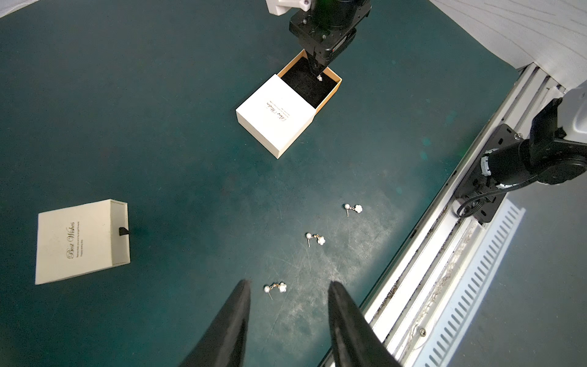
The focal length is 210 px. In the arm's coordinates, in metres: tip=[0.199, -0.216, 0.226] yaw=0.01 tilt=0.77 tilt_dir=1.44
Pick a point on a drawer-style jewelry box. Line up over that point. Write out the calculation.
Drawer-style jewelry box: pixel (275, 113)
Spot straight below the gripper: (271, 260)
Gap right in the image ≈ 0.002 m
Gap up in the image ≈ 0.202 m
Image right, in the arm's axes = (cos(yaw), sin(yaw)) = (cos(0.01), sin(0.01)) = (1.000, 0.010)
Image up, in the arm's axes = (-sin(yaw), cos(yaw)) = (-0.010, 1.000)
Move = gap right × image right + gap up × image up = 0.002 × (1.000, 0.010) + 0.202 × (-0.010, 1.000) = (0.000, 0.202) m
Target = tip + move = (0.199, -0.216) + (0.000, 0.202) = (0.199, -0.014) m
Distance to move = √(0.000² + 0.202²) = 0.202 m
Lined up before moving (within 0.02 m)? 0.202 ≥ 0.02, so no
